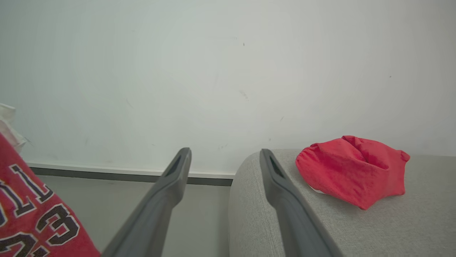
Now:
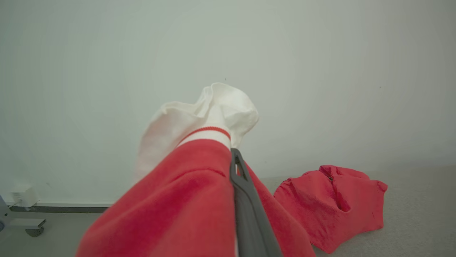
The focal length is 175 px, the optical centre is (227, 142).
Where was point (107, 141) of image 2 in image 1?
[102, 97]
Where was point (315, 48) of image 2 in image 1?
[333, 23]
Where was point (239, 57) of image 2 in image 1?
[257, 20]
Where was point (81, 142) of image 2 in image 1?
[71, 96]
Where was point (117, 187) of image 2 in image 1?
[107, 150]
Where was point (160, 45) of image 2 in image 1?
out of view
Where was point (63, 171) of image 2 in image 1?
[47, 128]
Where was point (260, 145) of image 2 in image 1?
[264, 118]
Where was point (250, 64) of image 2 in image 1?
[268, 30]
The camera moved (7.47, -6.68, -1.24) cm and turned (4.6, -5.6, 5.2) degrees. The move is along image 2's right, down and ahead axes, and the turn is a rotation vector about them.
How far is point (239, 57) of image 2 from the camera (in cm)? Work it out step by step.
Match in image 1: (257, 20)
Lens distortion: small
With the camera's turn undone = (257, 20) rotated by (-4.6, 5.6, -5.2) degrees = (263, 35)
Shift in x = 263 - 239 = 24 px
Pixels from centre = 263 - 227 = 36 px
Depth = (focal length * move right - pixels from centre * move ahead) / shift = (175 * 7.47 - 36 * (-1.24)) / 24 = (1307.25 - (-44.64)) / 24 = 1351.89 / 24 = 56.3 cm
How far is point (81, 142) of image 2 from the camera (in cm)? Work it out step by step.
Match in image 1: (71, 96)
Lens distortion: too large to triangulate
Estimated depth ~ 69.3 cm
